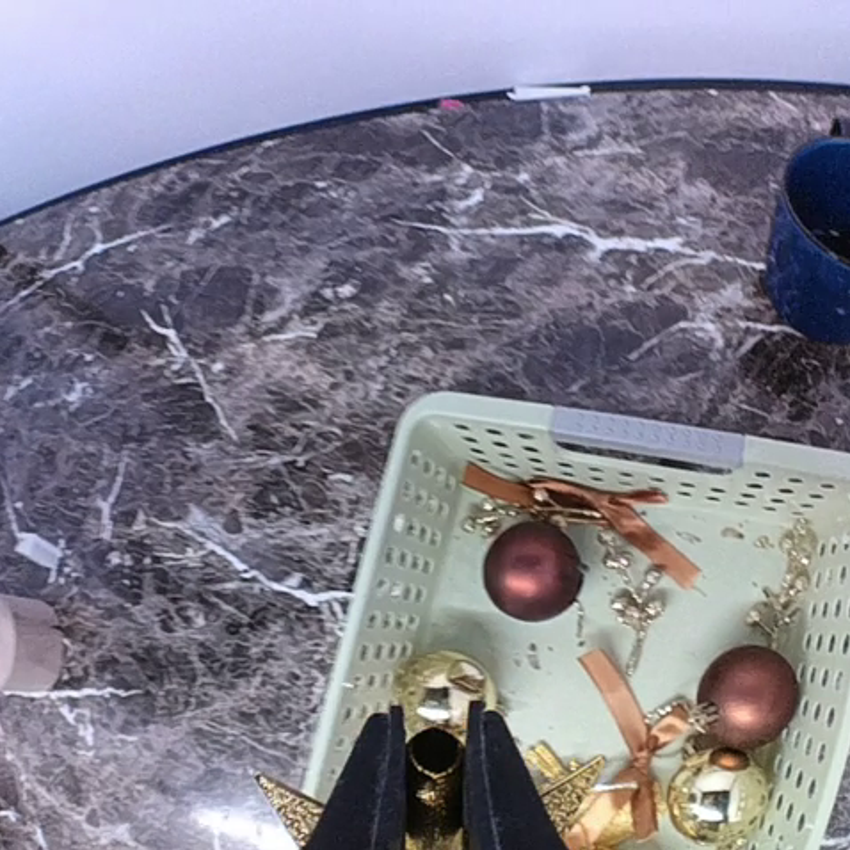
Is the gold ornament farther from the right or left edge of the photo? right
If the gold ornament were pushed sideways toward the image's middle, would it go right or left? right
